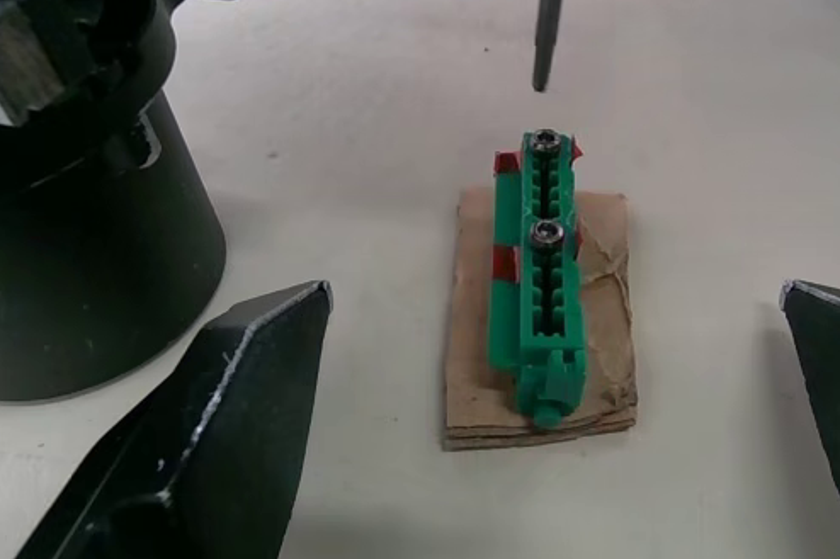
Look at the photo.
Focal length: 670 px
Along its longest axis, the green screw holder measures 1.7 inches.
